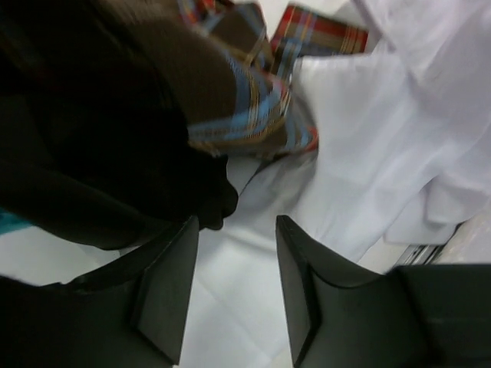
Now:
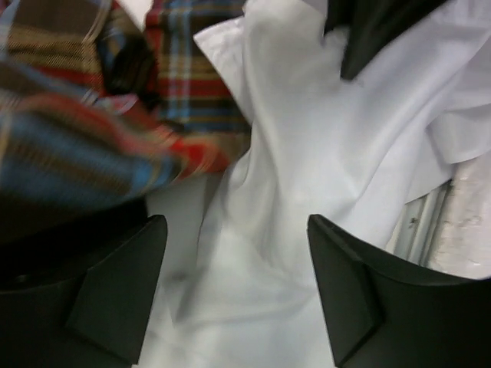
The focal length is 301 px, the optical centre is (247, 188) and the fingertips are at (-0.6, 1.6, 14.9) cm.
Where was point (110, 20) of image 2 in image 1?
[261, 47]
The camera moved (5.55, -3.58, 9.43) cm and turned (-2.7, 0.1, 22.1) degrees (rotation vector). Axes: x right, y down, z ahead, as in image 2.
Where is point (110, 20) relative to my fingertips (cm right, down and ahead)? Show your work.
Same point in image 1: (261, 47)
Lens distortion: small
With the camera's turn undone = (261, 47) rotated by (2.7, -0.1, -22.1) degrees = (203, 35)
Shift in x = 203 - 110 = 93 px
Pixels from centre = 203 - 247 = -44 px
Depth = (focal length · move right - pixels from centre · move ahead) / shift = (301 · 5.55 - (-44) · 9.43) / 93 = (1670.55 - (-414.92)) / 93 = 2085.47 / 93 = 22.4 cm
Right of the camera ≈ -10.4 cm
Down from the camera ≈ -12.7 cm
From the fingertips = (right, down, depth) - fingertips = (-10.4, -12.7, 22.4) - (-0.6, 1.6, 14.9) = (-9.8, -14.3, 7.5) cm
Between the fingers? no
